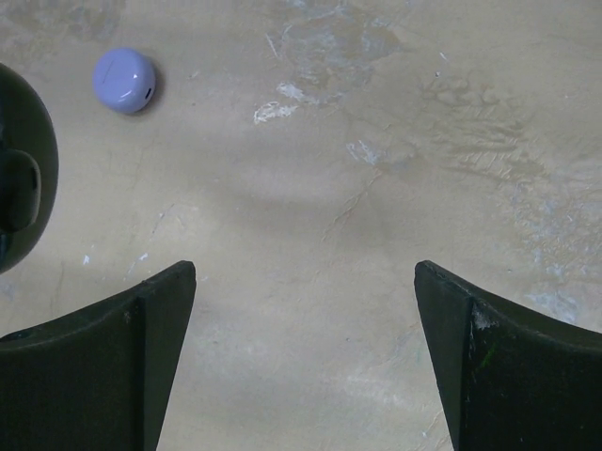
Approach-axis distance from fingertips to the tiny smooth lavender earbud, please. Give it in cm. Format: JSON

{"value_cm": 18.1}

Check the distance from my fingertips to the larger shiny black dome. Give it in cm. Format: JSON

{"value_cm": 9.7}

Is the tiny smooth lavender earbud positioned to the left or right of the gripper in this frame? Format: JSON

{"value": "left"}

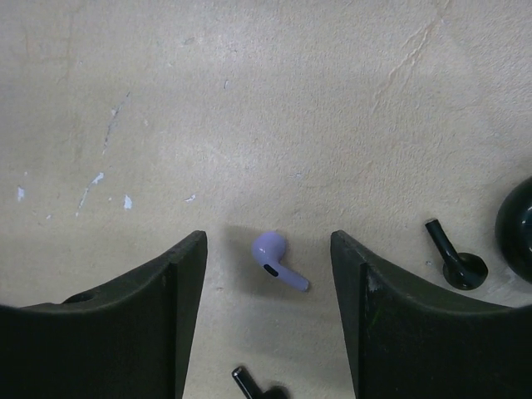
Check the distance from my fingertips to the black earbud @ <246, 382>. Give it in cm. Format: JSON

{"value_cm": 8.0}

